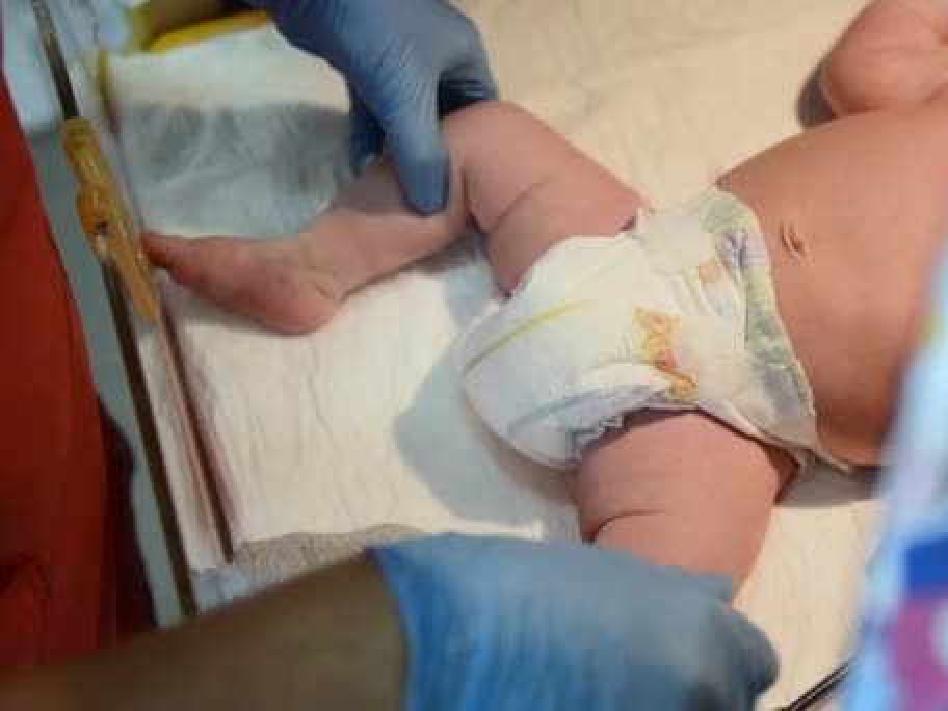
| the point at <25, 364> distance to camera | 27.6 inches |
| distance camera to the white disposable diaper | 29.0 inches |
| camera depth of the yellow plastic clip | 30.4 inches |
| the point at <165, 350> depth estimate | 31.6 inches |
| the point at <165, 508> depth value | 30.4 inches |
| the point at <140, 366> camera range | 31.3 inches |
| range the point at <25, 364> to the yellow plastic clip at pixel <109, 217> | 3.5 inches |
